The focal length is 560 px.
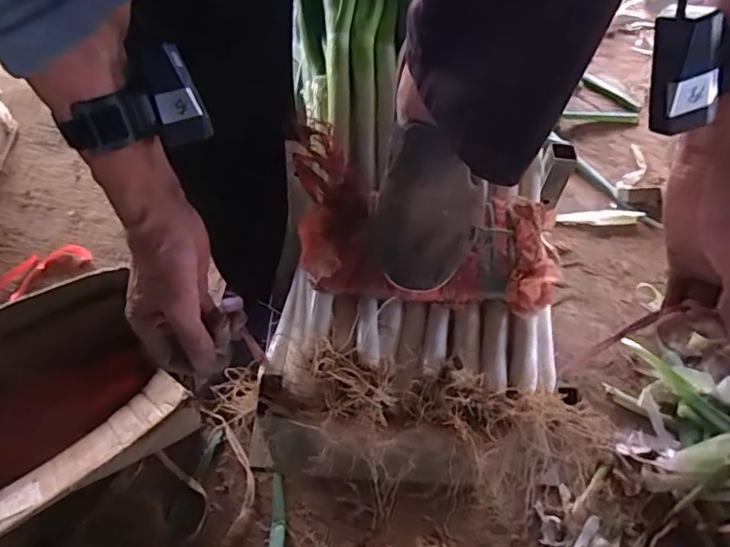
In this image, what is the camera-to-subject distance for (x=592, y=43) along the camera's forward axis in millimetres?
309

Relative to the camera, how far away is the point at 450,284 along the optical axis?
52.9 centimetres

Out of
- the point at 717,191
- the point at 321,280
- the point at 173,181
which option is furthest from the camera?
the point at 321,280

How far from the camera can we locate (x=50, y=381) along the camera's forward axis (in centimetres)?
75.9

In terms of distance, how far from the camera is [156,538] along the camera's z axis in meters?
0.76

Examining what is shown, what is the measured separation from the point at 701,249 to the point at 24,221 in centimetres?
120.3

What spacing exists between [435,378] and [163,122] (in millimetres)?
303

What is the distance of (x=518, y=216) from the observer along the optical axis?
572 mm

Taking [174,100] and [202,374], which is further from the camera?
[202,374]

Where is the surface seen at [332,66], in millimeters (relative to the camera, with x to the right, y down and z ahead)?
(-37, -228, 620)

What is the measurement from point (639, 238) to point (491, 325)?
2.659 ft

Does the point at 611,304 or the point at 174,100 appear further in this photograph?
the point at 611,304

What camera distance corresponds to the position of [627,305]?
108.9cm

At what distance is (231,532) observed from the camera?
0.78 m

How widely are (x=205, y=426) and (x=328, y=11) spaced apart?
24.44 inches

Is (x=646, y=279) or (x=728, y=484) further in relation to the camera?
(x=646, y=279)

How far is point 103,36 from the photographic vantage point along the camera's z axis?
358 millimetres

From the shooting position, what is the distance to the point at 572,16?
0.964 feet

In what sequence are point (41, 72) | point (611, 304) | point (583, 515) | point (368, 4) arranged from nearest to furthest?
point (41, 72) < point (368, 4) < point (583, 515) < point (611, 304)

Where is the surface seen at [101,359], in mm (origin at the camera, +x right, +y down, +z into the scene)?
(-375, 122, 779)

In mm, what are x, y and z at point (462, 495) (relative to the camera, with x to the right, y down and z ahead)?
(143, 331, 845)

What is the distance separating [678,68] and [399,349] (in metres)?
0.30

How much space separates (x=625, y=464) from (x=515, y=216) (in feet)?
1.77
